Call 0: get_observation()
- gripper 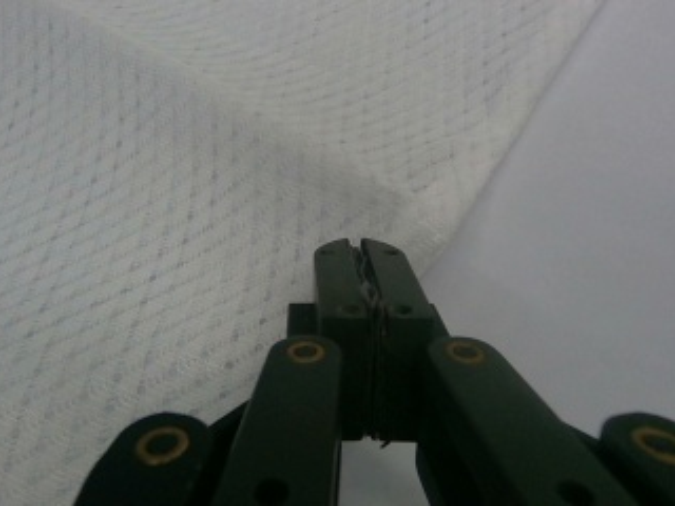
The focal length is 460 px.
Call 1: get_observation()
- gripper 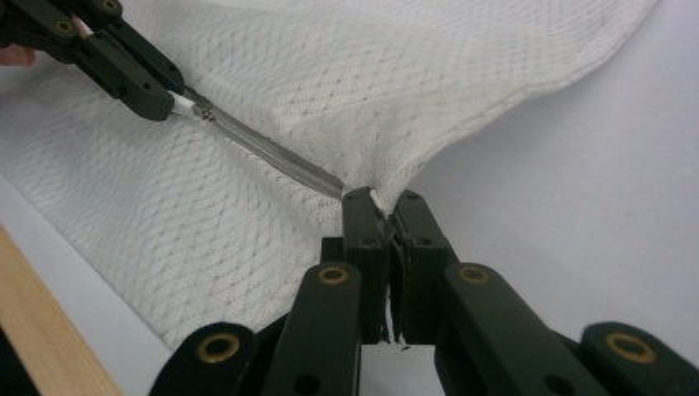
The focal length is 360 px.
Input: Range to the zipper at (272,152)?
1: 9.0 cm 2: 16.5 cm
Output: 2: 16.5 cm
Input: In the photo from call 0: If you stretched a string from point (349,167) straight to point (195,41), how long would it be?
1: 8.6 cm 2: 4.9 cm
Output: 1: 8.6 cm
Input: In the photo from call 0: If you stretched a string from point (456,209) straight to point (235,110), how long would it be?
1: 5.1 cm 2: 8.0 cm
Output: 2: 8.0 cm
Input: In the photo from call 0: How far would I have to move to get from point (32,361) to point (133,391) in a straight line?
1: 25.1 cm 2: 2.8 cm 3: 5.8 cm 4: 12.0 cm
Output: 2: 2.8 cm
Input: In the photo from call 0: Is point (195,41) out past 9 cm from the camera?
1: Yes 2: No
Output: 1: Yes
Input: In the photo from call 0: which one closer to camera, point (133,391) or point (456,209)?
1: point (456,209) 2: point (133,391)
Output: 2: point (133,391)
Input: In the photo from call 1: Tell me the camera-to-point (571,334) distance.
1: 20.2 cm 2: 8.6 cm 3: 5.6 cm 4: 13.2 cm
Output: 4: 13.2 cm
